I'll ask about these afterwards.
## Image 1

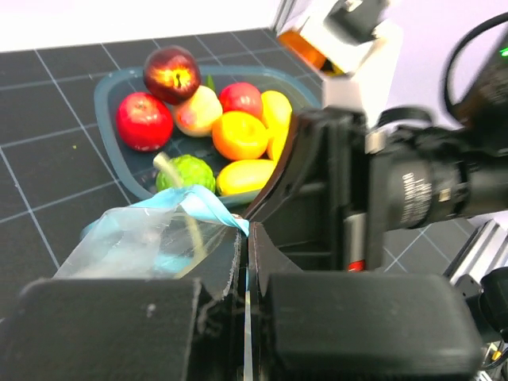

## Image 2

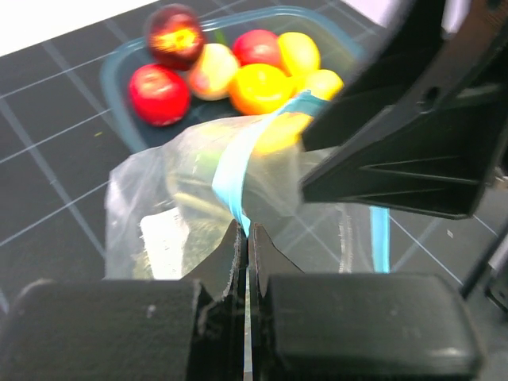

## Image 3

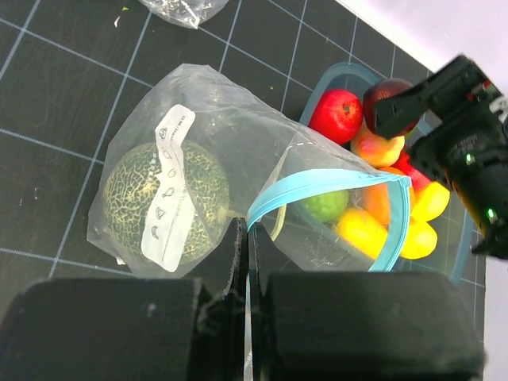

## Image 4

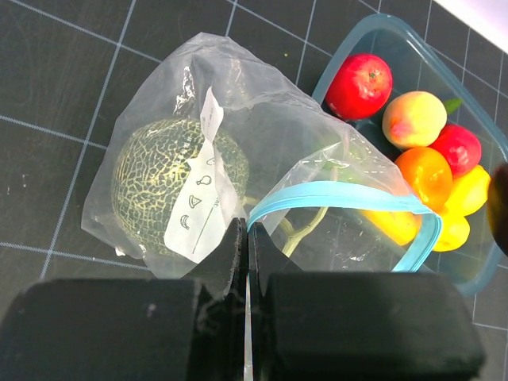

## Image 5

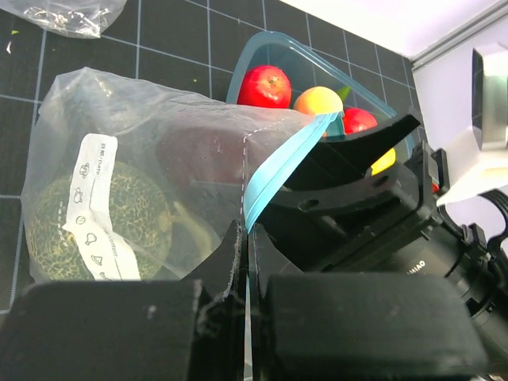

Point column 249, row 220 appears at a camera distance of 12.8 centimetres.
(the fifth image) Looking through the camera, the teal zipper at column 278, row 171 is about 13.3 centimetres away.
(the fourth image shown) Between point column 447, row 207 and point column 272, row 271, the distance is 42.6 centimetres.
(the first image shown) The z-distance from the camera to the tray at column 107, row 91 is 41.2 centimetres.
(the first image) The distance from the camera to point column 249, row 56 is 72.3 centimetres.
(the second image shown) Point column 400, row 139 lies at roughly 12.8 centimetres from the camera.
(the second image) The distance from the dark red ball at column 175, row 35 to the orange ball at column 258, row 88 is 11.9 centimetres.
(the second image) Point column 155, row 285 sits 3.4 centimetres from the camera.
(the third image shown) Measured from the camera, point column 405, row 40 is 60.8 centimetres away.
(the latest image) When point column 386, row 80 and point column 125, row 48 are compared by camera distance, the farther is point column 386, row 80.
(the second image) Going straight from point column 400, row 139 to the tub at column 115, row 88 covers 35.8 centimetres.
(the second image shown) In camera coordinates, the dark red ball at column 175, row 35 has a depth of 36.6 centimetres.
